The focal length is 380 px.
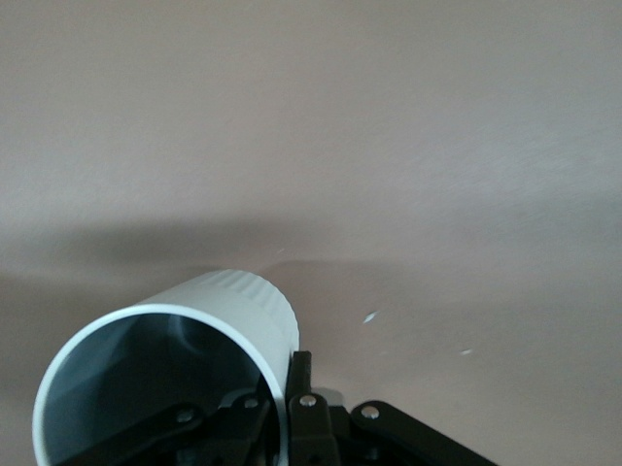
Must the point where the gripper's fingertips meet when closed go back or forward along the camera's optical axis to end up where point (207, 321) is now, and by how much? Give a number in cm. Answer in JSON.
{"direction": "back", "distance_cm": 3.6}

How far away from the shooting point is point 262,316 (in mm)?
163

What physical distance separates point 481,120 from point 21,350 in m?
0.37

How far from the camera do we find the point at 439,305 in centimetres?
25.3

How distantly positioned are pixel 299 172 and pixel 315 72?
67 millimetres

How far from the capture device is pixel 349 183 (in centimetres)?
25.2

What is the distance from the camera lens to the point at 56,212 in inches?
10.65

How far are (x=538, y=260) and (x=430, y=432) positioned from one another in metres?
0.19

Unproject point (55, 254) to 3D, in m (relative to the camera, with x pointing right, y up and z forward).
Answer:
(-0.189, -0.015, 0.273)

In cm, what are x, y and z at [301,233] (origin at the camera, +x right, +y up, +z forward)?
(-0.8, 0.1, 25.7)

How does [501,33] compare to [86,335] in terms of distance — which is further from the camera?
[501,33]

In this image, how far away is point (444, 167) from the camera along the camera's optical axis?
0.25m

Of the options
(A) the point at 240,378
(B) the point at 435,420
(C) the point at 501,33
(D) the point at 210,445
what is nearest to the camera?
(D) the point at 210,445

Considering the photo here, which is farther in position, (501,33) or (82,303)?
(82,303)

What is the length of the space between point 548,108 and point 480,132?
44 millimetres

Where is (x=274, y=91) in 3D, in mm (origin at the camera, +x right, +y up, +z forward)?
(-26, 96, 251)

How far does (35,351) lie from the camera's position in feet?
0.92

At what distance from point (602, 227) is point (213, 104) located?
0.27 meters

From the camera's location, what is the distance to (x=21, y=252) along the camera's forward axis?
27.5 cm

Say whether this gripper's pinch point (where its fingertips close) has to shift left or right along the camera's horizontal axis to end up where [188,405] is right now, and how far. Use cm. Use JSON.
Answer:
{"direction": "left", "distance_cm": 2.7}

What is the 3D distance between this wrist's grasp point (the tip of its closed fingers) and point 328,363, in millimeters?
106

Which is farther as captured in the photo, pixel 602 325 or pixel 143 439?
pixel 602 325

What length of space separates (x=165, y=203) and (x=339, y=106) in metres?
0.14

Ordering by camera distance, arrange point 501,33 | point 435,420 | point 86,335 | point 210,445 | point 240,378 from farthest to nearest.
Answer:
point 435,420 > point 501,33 > point 240,378 > point 86,335 > point 210,445

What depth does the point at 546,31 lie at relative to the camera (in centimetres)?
23.4

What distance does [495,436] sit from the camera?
25.7 centimetres

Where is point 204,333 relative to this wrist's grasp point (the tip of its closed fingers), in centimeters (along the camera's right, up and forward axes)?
(-5.2, 0.3, 5.2)
